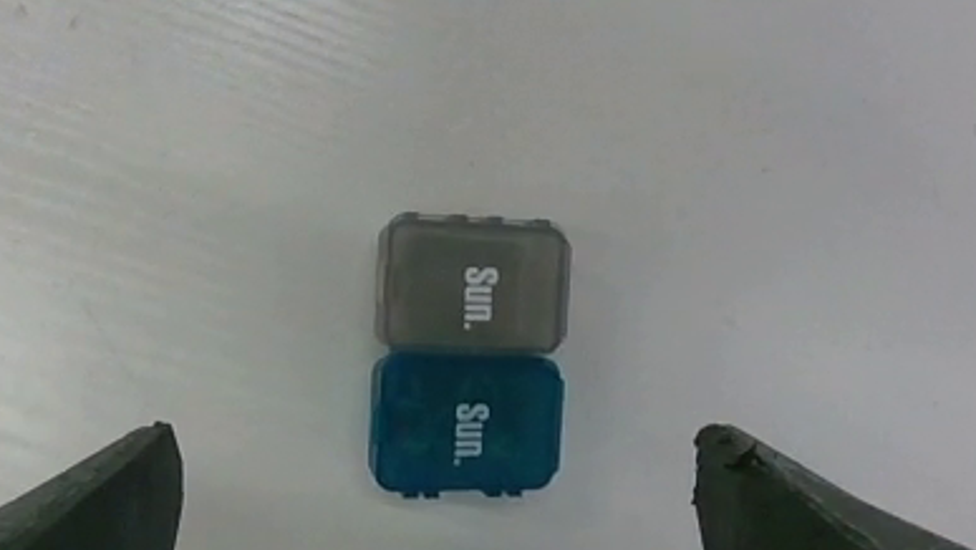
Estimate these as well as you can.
Operator: Please say distance from gripper finger tip until the grey box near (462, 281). Answer in millimetres. Number only.
Robot: 58
